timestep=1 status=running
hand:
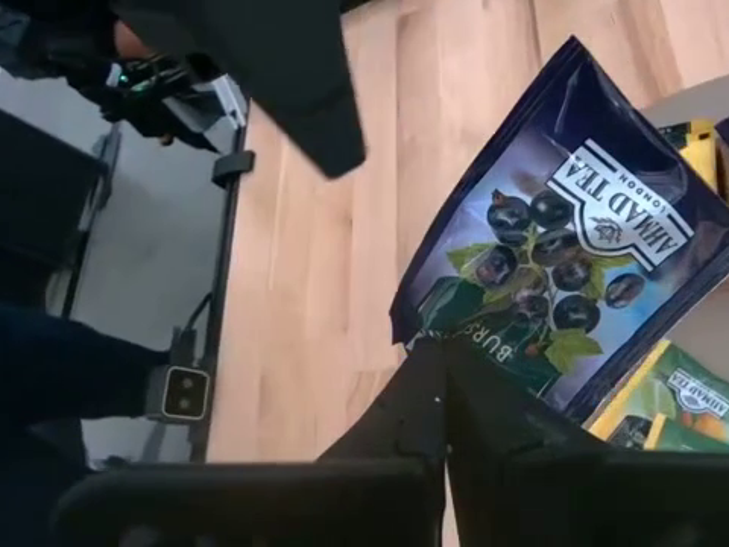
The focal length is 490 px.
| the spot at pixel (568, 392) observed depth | 111 millimetres |
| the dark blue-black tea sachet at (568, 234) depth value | 105 millimetres |
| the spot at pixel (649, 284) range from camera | 104 millimetres |
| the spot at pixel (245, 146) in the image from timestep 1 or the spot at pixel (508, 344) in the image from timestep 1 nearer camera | The spot at pixel (508, 344) in the image from timestep 1 |
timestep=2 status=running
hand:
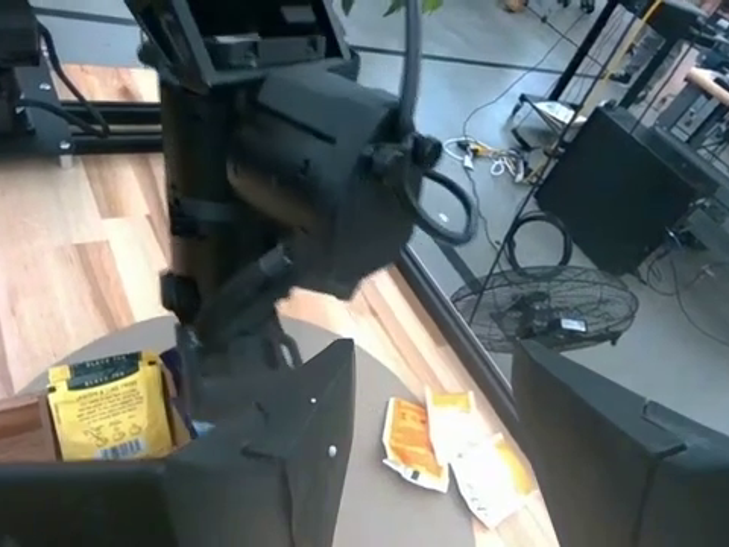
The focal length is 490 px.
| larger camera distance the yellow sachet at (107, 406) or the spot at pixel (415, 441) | The spot at pixel (415, 441) |
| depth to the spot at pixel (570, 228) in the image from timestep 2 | 2349 millimetres |
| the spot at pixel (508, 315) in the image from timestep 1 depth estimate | 110 millimetres |
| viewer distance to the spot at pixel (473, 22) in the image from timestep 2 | 4320 millimetres |
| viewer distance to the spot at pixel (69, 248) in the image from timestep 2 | 474 millimetres |
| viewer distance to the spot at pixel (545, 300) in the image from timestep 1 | 109 millimetres |
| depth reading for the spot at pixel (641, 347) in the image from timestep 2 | 2025 millimetres |
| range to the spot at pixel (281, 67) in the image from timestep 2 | 200 millimetres |
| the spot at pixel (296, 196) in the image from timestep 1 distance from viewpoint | 506 millimetres |
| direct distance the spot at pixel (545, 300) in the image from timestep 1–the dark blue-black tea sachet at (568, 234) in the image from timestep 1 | 15 millimetres |
